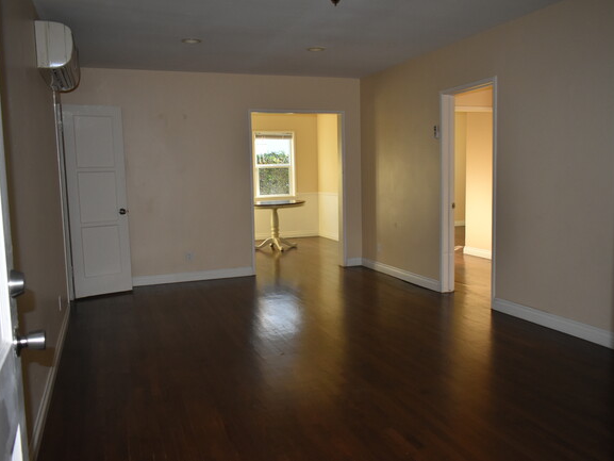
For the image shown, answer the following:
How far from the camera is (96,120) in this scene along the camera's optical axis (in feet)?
18.5

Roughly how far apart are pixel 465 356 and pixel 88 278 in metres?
4.14

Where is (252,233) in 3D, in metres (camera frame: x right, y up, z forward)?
(-0.72, -0.04, 6.78)

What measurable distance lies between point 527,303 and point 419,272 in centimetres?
163

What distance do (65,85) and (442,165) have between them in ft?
12.4

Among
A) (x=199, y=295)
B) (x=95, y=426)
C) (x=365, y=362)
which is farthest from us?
(x=199, y=295)

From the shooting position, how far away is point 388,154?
6.47m

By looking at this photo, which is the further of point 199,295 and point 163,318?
point 199,295

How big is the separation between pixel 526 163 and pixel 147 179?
4.25 meters

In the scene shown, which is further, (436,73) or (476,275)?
(476,275)

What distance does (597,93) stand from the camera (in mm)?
3734

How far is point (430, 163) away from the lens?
5.64m

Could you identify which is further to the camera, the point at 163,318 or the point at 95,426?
the point at 163,318

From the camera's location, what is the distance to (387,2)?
3858 mm

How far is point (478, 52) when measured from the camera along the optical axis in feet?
15.8

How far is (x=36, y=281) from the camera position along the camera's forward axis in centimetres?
303

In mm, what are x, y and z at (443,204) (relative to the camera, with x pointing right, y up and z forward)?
(1456, 273, 5478)

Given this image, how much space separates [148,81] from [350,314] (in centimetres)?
371

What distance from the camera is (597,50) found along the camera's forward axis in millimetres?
3707

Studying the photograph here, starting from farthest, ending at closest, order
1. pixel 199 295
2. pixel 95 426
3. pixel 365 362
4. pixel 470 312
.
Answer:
pixel 199 295 > pixel 470 312 > pixel 365 362 > pixel 95 426

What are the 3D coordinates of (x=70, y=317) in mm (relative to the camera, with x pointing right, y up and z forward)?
(-2275, -840, 4935)

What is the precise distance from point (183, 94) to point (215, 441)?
187 inches

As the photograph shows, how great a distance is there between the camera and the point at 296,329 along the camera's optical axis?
14.3 feet
